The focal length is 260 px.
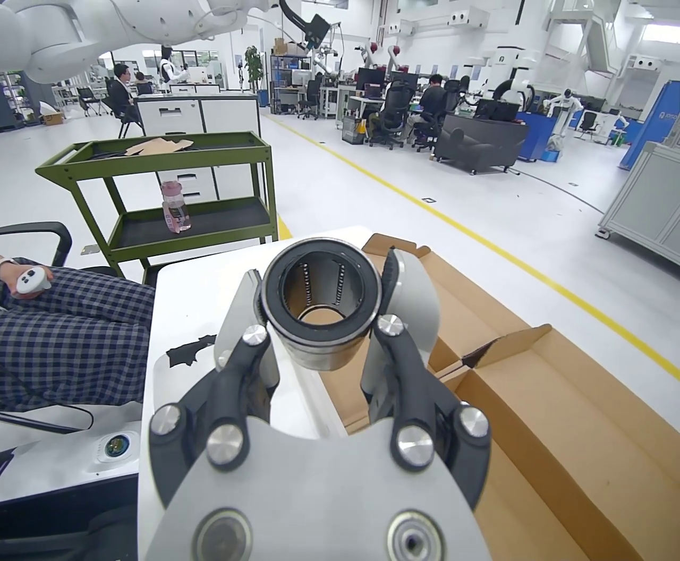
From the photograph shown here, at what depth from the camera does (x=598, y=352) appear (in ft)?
3.648

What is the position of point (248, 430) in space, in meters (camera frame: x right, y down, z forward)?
(-0.021, 0.039, 0.061)

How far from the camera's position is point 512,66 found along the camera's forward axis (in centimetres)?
280.1

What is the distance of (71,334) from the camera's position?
507mm

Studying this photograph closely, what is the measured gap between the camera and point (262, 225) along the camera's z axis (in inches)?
42.97

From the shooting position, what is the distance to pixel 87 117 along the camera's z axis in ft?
13.444

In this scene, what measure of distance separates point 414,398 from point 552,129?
484.3 cm

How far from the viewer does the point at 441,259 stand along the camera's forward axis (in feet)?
2.187

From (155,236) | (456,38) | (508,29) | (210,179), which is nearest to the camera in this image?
(155,236)

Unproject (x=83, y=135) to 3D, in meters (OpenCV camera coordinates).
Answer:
(-3.412, -1.860, 3.209)

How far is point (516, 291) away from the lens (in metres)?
1.429

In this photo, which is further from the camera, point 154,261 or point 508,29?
point 508,29

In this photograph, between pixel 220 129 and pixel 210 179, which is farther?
pixel 210 179

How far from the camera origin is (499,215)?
2.177m

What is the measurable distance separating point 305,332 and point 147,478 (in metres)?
0.381

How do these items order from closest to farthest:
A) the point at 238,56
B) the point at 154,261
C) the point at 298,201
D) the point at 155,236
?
the point at 155,236, the point at 154,261, the point at 298,201, the point at 238,56

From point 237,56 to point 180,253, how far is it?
566.0 cm

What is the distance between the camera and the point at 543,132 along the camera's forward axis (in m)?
3.258

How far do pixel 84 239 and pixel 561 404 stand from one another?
245.2 cm

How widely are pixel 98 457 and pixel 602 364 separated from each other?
182.6 cm

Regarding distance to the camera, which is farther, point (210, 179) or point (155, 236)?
point (210, 179)

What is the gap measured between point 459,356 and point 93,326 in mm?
744

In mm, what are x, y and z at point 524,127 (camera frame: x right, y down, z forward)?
(2264, -1709, 2834)
